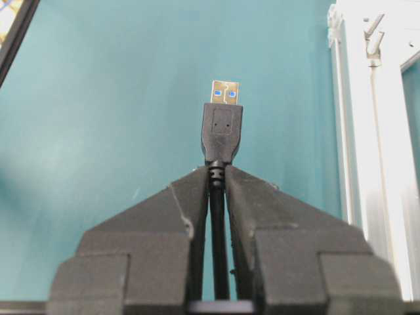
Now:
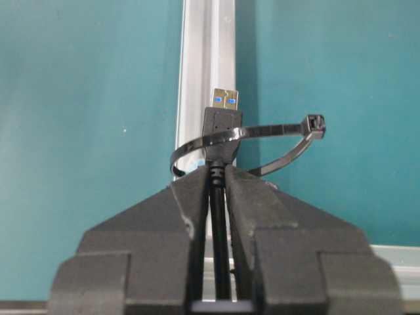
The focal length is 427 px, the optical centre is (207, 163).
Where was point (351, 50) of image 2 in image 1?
out of view
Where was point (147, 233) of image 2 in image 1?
on the gripper
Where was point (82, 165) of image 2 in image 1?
out of view
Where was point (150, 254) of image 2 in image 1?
on the gripper
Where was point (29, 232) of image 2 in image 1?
out of view
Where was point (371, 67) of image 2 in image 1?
out of view
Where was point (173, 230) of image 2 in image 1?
on the gripper
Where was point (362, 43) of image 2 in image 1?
out of view
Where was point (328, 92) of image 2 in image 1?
out of view
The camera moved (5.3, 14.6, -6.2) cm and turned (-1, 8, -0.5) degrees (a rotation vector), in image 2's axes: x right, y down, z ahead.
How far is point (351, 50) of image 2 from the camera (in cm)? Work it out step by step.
Match in image 1: out of view, so can't triangulate
Estimated depth ≈ 29.2 cm
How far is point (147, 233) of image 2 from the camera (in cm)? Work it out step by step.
Match in image 1: it moves with the camera, so can't triangulate
Estimated depth ≈ 7.8 cm
